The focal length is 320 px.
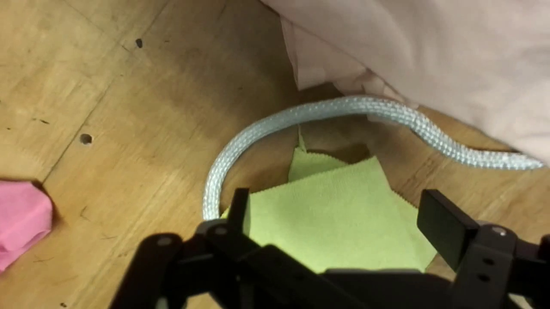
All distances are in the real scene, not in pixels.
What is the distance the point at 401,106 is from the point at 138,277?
0.686ft

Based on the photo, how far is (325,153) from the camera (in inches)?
10.22

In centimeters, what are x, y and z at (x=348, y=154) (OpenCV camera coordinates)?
(6.0, -0.2, 26.0)

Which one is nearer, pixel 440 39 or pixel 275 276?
pixel 275 276

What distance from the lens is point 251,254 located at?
9.5 cm

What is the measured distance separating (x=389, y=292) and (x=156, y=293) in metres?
0.064

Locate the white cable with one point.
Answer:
(275,122)

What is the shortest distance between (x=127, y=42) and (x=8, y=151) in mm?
139

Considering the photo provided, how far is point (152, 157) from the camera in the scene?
261mm

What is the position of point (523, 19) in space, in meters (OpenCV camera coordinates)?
(0.129, -0.072, 0.164)

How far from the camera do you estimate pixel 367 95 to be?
235 mm

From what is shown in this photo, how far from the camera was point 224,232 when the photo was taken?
0.114 m

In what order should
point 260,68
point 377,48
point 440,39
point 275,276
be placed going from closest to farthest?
point 275,276, point 440,39, point 377,48, point 260,68

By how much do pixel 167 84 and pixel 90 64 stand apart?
0.196 feet

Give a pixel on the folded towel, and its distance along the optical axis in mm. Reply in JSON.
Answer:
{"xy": [339, 219], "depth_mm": 244}

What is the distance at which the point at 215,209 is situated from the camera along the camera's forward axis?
26.0 cm

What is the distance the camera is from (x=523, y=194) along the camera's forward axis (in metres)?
0.270

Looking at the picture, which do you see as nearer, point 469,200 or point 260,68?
point 260,68

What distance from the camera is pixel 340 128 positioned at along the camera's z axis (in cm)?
25.4
